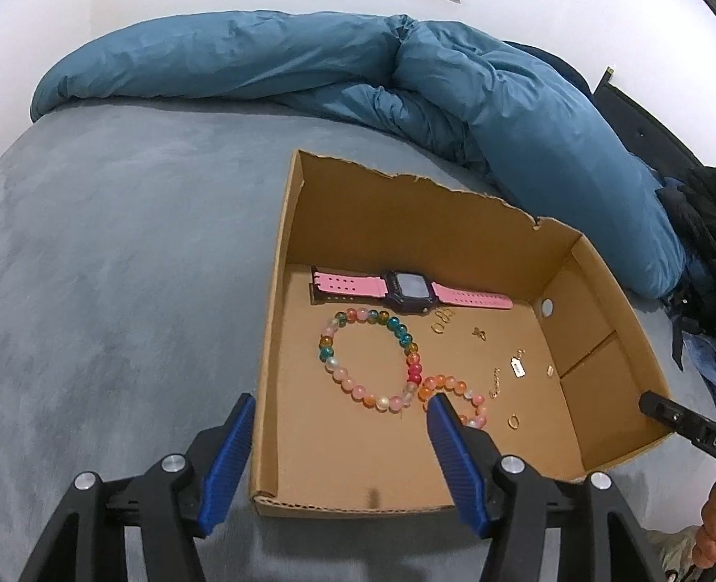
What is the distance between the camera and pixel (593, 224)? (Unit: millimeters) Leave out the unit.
420
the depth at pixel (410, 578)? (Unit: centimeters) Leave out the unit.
14
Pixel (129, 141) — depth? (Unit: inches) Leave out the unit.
15
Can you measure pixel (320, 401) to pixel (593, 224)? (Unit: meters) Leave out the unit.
0.50
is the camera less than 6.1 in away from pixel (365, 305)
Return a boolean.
false
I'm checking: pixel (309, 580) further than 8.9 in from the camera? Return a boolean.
false
